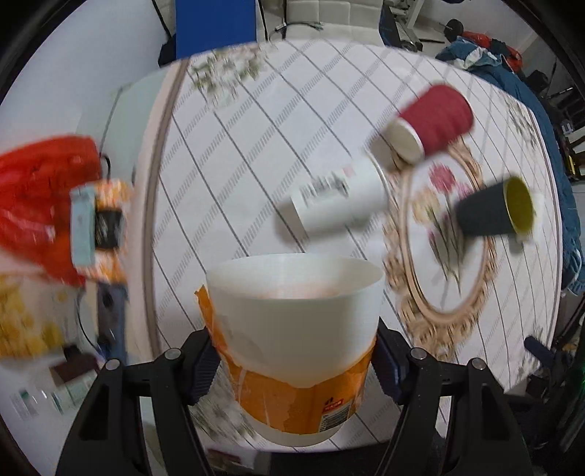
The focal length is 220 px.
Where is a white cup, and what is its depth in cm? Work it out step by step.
Pixel: (342, 197)
Edges: (330, 172), (353, 222)
Size in the image = √((353 - 330)² + (222 - 172)²) = 55 px
Physical size ≈ 5.5 cm
Distance from the camera = focal length × physical size / size in the image = 220 × 5.5 / 55 = 22.0 cm
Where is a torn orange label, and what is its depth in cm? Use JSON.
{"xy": [289, 409], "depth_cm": 6.7}
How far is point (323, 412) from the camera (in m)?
0.069
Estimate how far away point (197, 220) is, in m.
0.270
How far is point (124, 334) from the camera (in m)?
0.269
